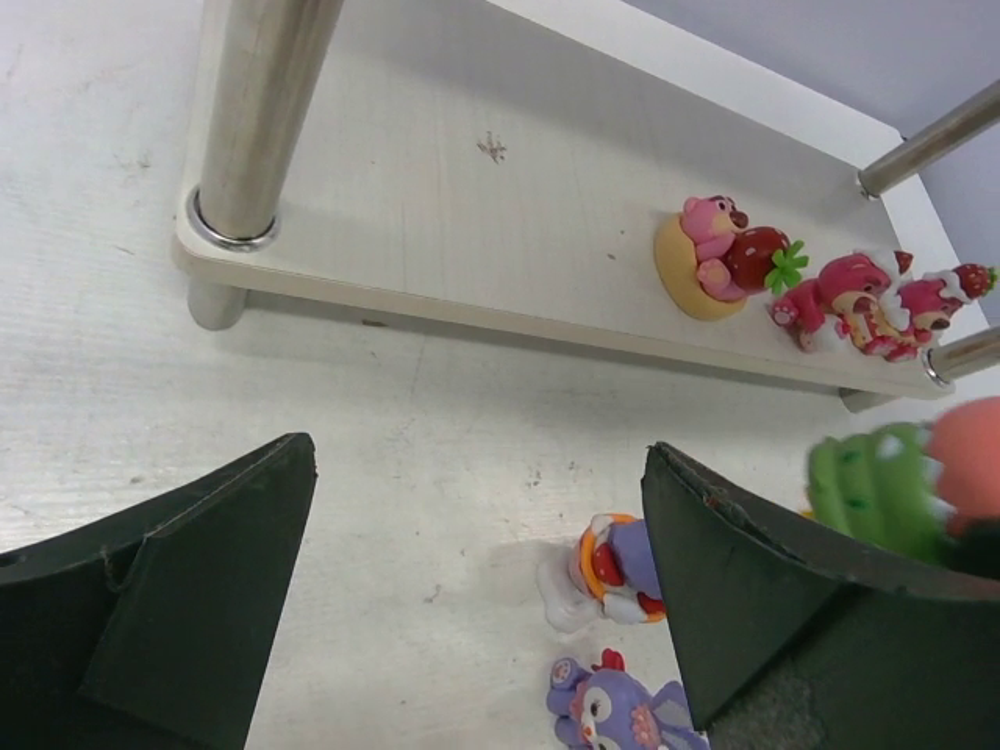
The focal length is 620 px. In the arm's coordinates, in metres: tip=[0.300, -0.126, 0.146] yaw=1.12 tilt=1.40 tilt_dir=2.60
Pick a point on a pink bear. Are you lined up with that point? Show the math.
Pink bear: pixel (710, 219)
Going straight down, the gripper lands at: (330, 554)
Gap right in the image ≈ 0.140 m
Gap up in the image ≈ 0.162 m
Image right, in the arm's axes = (cos(yaw), sin(yaw)) = (cos(1.12), sin(1.12)) = (0.436, 0.900)
Image up, in the arm's axes = (-sin(yaw), cos(yaw)) = (-0.900, 0.436)
Move = gap right × image right + gap up × image up = 0.140 × (0.436, 0.900) + 0.162 × (-0.900, 0.436) = (-0.085, 0.197) m
Target = tip + move = (0.300, -0.126) + (-0.085, 0.197) = (0.215, 0.071) m
Distance to move = √((-0.085)² + 0.197²) = 0.215 m
Lined up (within 0.02 m)? 0.215 ≥ 0.02, so no
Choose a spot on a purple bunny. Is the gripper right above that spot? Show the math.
Purple bunny: pixel (605, 711)
Going straight down, the gripper lands at: (330, 554)
Gap right in the image ≈ 0.105 m
Gap up in the image ≈ -0.056 m
Image right, in the arm's axes = (cos(yaw), sin(yaw)) = (cos(1.12), sin(1.12)) = (0.436, 0.900)
Image up, in the arm's axes = (-sin(yaw), cos(yaw)) = (-0.900, 0.436)
Move = gap right × image right + gap up × image up = 0.105 × (0.436, 0.900) + (-0.056) × (-0.900, 0.436) = (0.096, 0.070) m
Target = tip + move = (0.300, -0.126) + (0.096, 0.070) = (0.396, -0.056) m
Distance to move = √(0.096² + 0.070²) = 0.119 m
Lined up (within 0.02 m)? 0.119 ≥ 0.02, so no
